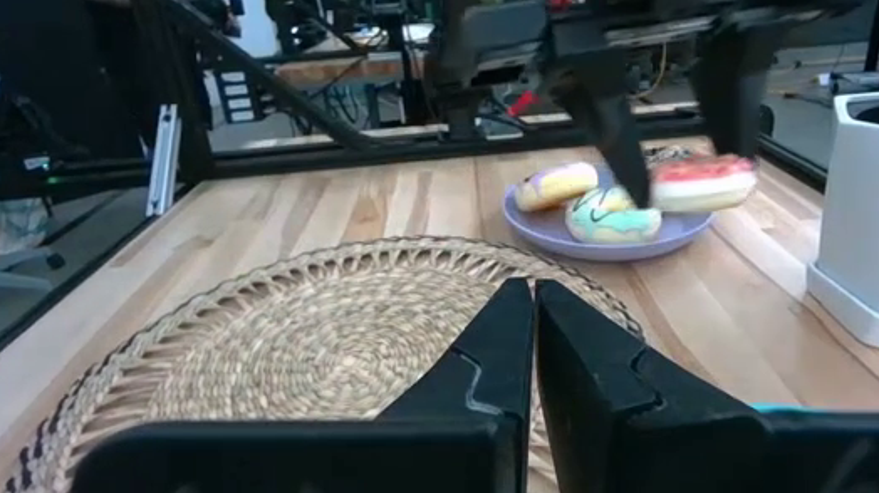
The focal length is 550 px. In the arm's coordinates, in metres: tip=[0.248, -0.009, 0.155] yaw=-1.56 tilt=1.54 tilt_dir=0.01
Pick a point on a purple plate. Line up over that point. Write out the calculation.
Purple plate: at (537, 225)
Spot straight below the gripper: below the image
Gap right in the image ≈ 0.017 m
Gap up in the image ≈ 0.378 m
Image right, in the arm's axes = (cos(yaw), sin(yaw)) = (cos(-1.56), sin(-1.56)) = (0.011, -1.000)
Image up, in the arm's axes = (-sin(yaw), cos(yaw)) = (1.000, 0.011)
Move = gap right × image right + gap up × image up = 0.017 × (0.011, -1.000) + 0.378 × (1.000, 0.011) = (0.378, -0.013) m
New position = tip + move = (0.248, -0.009) + (0.378, -0.013) = (0.626, -0.022) m
Distance to move = √(0.378² + (-0.013)²) = 0.378 m
Already lined up (within 0.02 m)? 0.378 ≥ 0.02, so no
